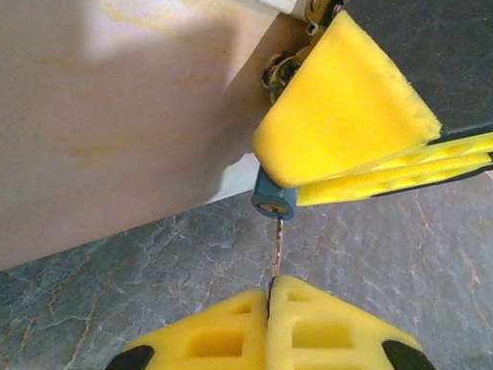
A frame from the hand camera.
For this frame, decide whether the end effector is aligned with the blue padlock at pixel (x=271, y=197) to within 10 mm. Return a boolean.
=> False
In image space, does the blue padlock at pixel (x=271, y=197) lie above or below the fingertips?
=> Above
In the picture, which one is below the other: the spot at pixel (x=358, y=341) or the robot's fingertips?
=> The spot at pixel (x=358, y=341)
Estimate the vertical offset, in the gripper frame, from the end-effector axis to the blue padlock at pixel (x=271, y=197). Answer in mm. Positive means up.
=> 24
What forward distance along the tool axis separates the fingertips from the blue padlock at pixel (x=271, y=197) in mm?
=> 9
